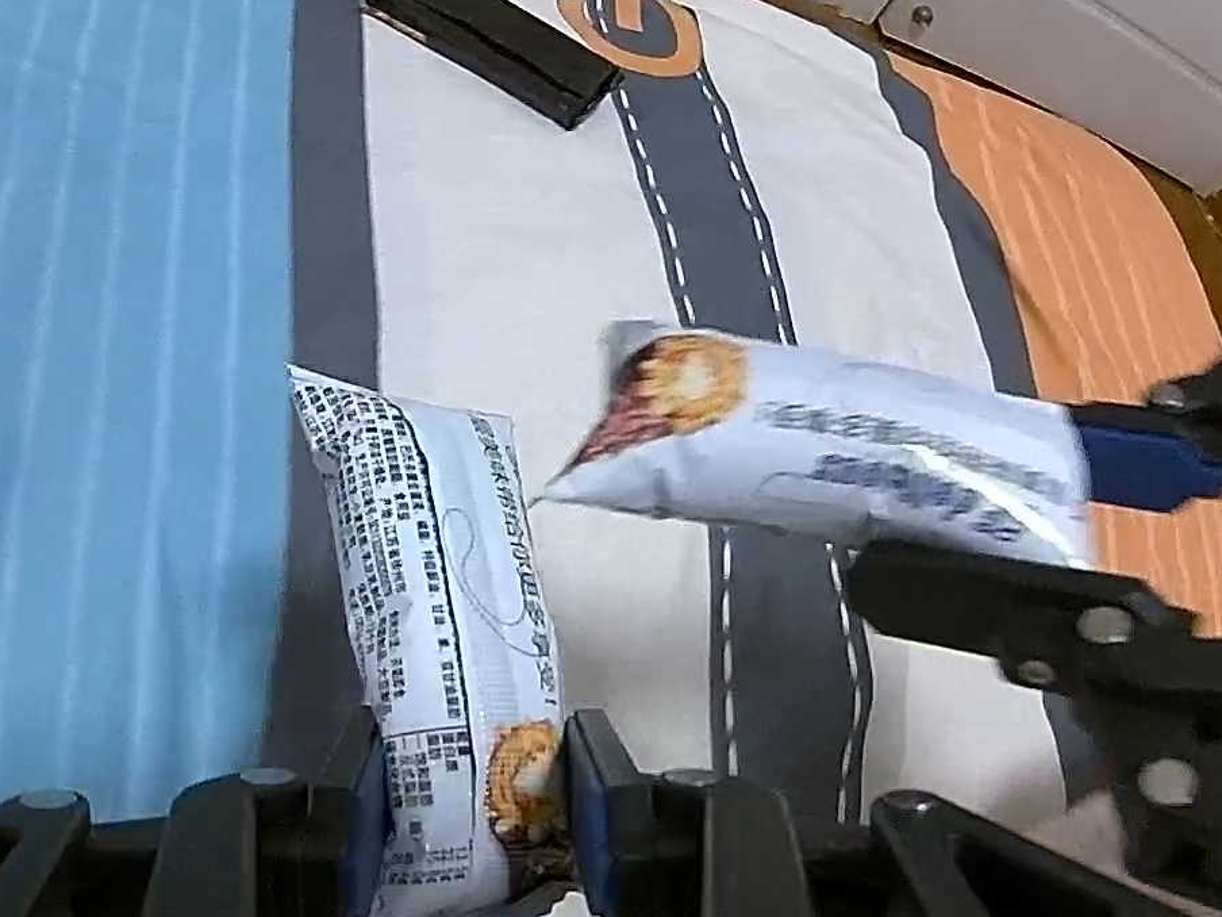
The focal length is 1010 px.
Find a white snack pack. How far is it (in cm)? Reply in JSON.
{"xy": [445, 609], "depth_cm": 15.1}
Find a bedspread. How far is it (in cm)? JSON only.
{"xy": [53, 474], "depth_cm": 32.2}
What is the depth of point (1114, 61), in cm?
123.8
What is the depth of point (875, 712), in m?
0.357
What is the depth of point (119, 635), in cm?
30.9
